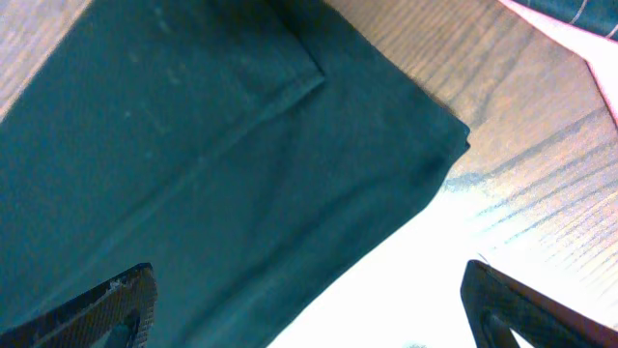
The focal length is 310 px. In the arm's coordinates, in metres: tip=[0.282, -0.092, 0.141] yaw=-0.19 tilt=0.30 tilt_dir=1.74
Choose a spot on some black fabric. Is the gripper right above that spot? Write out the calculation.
Black fabric: pixel (226, 148)
Spot straight below the gripper: (327, 189)
Offset right in the image ≈ -0.080 m
Offset up in the image ≈ 0.030 m
Image right, in the arm's axes = (cos(yaw), sin(yaw)) = (cos(-0.19), sin(-0.19)) = (0.982, -0.189)
Image up, in the arm's axes = (-sin(yaw), cos(yaw)) = (0.189, 0.982)
Move = offset right × image right + offset up × image up = -0.080 × (0.982, -0.189) + 0.030 × (0.189, 0.982) = (-0.073, 0.045) m
Goal = tip + move = (0.282, -0.092) + (-0.073, 0.045) = (0.209, -0.047) m
Length of the move = √((-0.073)² + 0.045²) = 0.086 m
Lined up (within 0.02 m)? 0.086 ≥ 0.02, so no
